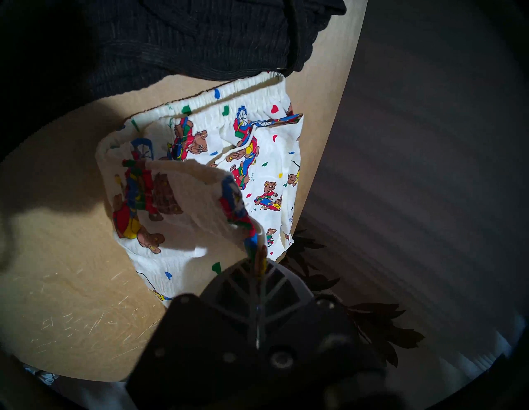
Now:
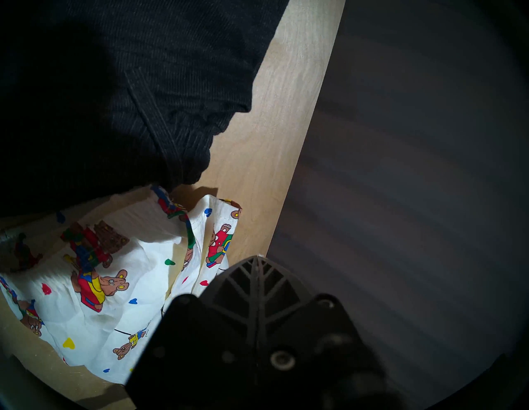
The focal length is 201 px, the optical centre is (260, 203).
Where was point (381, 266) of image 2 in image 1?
[411, 183]
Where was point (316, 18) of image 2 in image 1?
out of view
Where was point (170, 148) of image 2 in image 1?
[300, 35]
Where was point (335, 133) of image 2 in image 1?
[362, 55]
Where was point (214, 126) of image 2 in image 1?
[320, 24]
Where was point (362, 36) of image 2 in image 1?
out of view
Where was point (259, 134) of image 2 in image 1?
[329, 39]
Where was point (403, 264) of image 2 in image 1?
[431, 180]
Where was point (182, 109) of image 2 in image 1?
[306, 10]
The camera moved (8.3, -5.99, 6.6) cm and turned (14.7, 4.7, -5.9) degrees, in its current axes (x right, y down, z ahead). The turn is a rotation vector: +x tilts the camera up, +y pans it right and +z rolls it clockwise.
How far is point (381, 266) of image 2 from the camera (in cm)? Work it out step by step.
Same point in image 1: (411, 183)
Lens distortion: too large to triangulate
Depth by eye: about 72.6 cm
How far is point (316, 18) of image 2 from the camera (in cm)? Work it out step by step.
Same point in image 1: out of view, so can't triangulate
Depth by eye: about 16.6 cm
